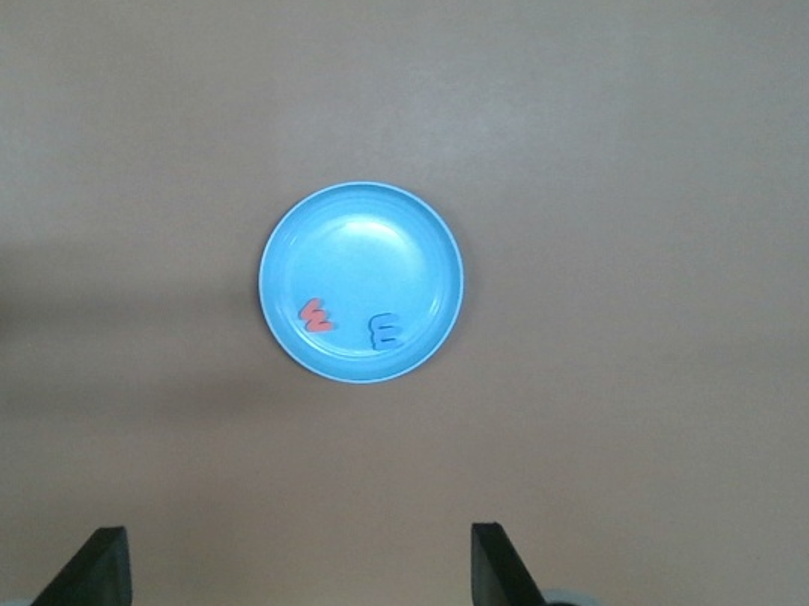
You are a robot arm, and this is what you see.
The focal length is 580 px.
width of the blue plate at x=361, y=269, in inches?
About 7.8in, judging by the image.
